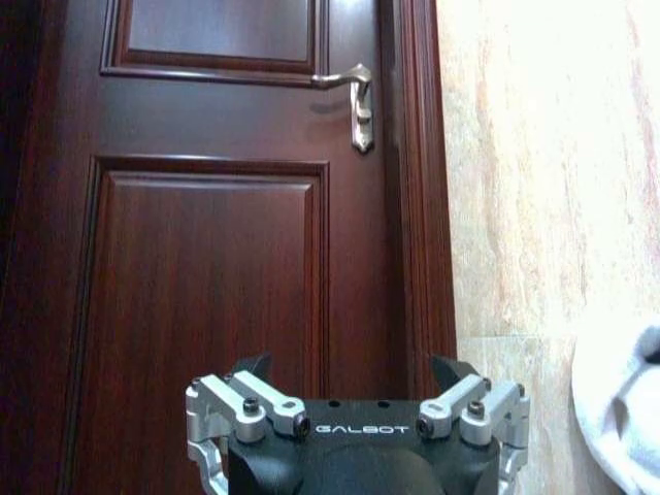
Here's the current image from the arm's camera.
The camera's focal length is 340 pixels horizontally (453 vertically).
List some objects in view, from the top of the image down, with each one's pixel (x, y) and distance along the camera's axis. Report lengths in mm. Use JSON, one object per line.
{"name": "brown wooden door", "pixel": [203, 189], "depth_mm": 636}
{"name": "white fabric item", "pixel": [616, 390], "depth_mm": 558}

